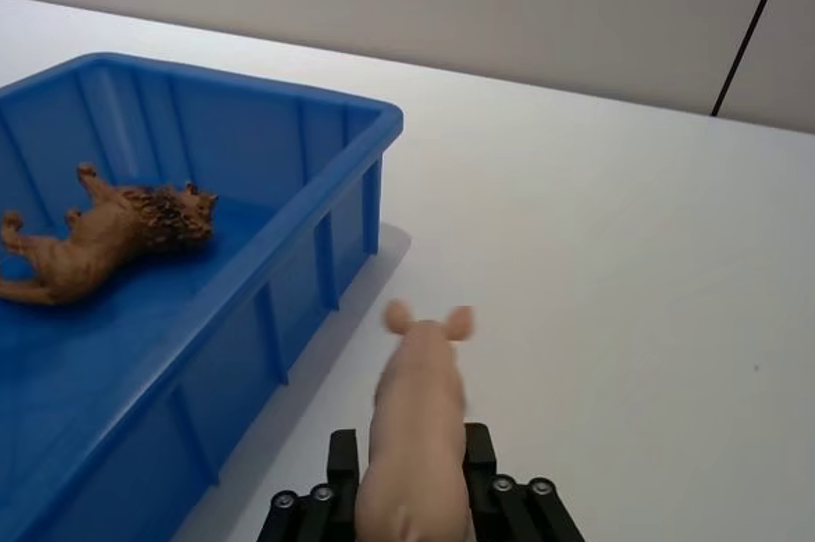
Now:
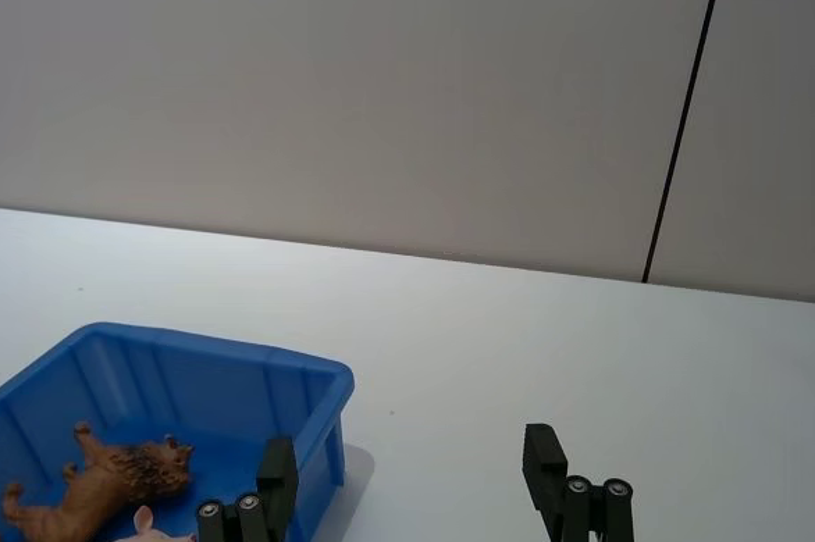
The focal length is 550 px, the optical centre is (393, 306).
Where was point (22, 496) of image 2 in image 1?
[23, 229]
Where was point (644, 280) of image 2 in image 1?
[714, 113]
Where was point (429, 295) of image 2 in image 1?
[472, 101]
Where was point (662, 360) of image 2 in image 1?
[729, 180]
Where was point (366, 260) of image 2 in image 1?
[403, 65]
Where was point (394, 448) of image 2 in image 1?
[432, 230]
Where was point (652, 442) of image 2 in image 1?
[716, 249]
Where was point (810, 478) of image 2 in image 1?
out of view
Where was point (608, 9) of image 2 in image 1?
out of view
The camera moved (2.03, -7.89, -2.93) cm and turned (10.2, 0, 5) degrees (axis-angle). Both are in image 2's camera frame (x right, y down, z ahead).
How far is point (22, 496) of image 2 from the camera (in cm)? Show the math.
In image 1: (23, 229)
Lens distortion: small
Corrected for the turn = (23, 229) rotated by (-10.2, 0, -5) degrees = (23, 360)
Disparity in y = 360 - 496 = -136 px
Pixels from centre = 360 - 306 = 54 px
Depth = (focal length * move down - pixels from centre * move ahead) / disparity = (550 * (-7.89) - 54 * (-2.93)) / (-136) = (-4339.5 - (-158.22)) / (-136) = -4181.28 / (-136) = 30.7 cm
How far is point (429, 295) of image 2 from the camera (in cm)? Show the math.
In image 1: (472, 101)
Lens distortion: small
Corrected for the turn = (472, 101) rotated by (-10.2, 0, -5) degrees = (455, 201)
Disparity in y = 201 - 295 = -94 px
Pixels from centre = 201 - 306 = -105 px
Depth = (focal length * move down - pixels from centre * move ahead) / disparity = (550 * (-7.89) - (-105) * (-2.93)) / (-94) = (-4339.5 - 307.65) / (-94) = -4647.15 / (-94) = 49.4 cm
